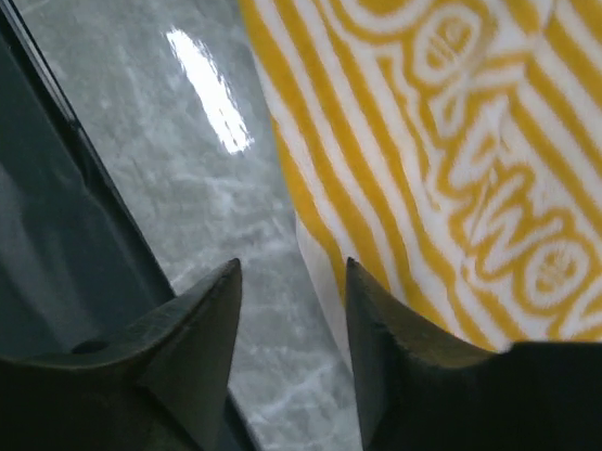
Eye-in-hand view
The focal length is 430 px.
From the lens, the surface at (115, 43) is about 0.207 metres away.
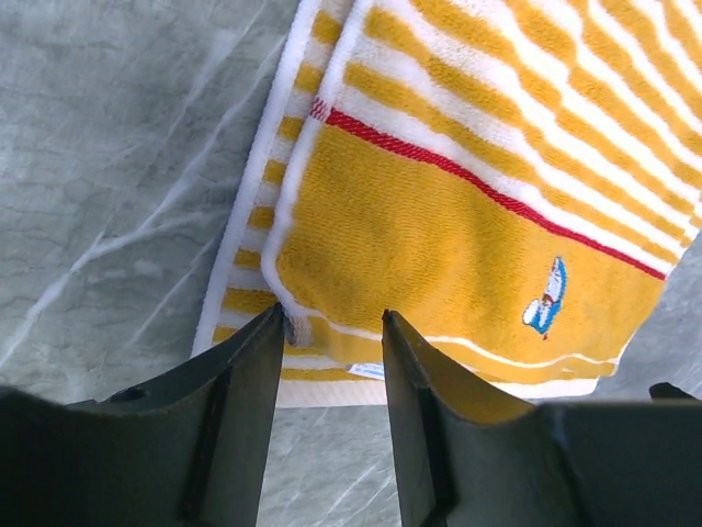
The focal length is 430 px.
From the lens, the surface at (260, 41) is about 0.127 metres away.
